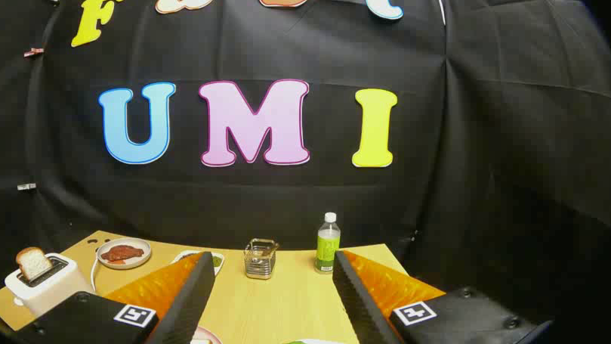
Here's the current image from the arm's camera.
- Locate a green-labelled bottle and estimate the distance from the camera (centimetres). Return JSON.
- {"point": [326, 243], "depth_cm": 62.6}
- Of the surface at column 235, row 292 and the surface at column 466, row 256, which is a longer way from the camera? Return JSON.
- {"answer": "surface at column 466, row 256"}
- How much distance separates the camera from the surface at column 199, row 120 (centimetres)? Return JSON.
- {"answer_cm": 73.8}
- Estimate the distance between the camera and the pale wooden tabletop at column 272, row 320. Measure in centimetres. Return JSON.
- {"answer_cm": 45.4}
